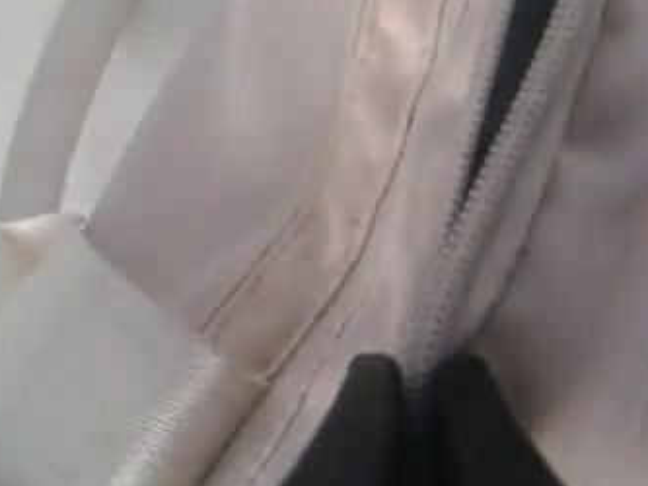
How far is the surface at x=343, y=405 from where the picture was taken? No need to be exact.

10 centimetres

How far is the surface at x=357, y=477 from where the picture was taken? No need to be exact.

9 centimetres

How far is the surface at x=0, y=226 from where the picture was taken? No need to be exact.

30 centimetres

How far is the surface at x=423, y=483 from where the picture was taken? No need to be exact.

11 centimetres

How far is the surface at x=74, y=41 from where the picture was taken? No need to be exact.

31 centimetres

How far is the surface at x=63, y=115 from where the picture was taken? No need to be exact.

31 centimetres

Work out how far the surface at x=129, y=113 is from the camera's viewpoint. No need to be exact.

31 centimetres

